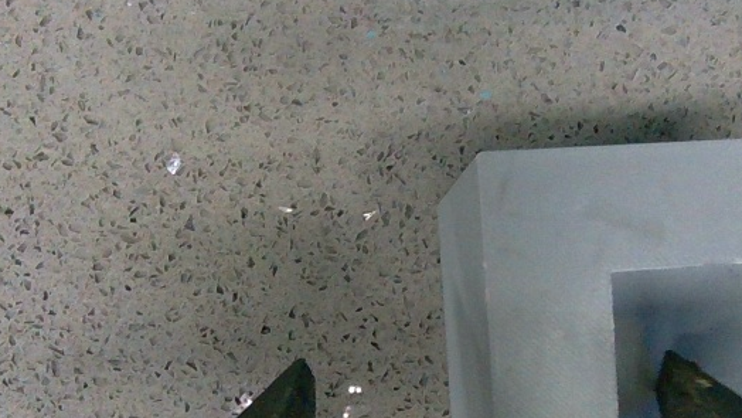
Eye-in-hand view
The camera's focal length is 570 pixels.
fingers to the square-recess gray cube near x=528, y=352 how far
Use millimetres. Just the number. 17
